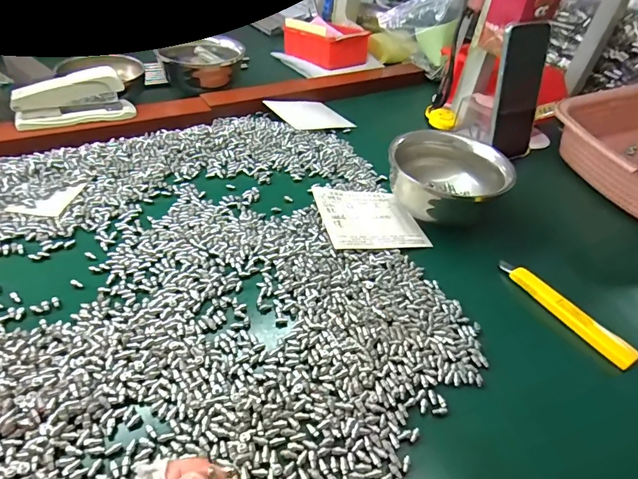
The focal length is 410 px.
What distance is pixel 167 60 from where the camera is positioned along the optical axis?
1.873ft

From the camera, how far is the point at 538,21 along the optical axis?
0.495 meters

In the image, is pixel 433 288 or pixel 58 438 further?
pixel 433 288

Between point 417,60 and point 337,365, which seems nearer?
point 337,365

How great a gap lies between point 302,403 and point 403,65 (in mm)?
658

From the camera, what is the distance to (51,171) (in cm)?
43.5

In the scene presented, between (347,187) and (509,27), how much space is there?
26.2cm

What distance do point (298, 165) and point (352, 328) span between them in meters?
0.242

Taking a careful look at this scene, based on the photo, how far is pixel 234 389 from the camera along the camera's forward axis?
283 mm

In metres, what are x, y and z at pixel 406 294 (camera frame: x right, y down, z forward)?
(0.077, 0.048, 0.361)

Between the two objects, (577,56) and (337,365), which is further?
(577,56)

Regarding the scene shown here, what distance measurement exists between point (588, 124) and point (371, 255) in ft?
2.098

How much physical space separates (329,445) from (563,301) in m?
0.243

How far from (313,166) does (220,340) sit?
0.855 ft

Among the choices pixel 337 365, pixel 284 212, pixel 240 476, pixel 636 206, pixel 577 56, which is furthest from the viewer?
pixel 577 56

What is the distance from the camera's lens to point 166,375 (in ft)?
0.941

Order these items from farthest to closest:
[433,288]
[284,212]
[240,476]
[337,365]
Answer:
[284,212] → [433,288] → [337,365] → [240,476]

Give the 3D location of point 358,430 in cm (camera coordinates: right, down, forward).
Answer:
(2.6, 12.5, 26.8)

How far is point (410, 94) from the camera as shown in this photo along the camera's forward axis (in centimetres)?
78.7

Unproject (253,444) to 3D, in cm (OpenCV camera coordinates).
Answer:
(-4.1, 12.8, 25.7)

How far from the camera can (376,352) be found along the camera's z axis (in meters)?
0.316

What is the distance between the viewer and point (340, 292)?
1.168 ft

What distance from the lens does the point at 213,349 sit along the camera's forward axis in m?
0.305
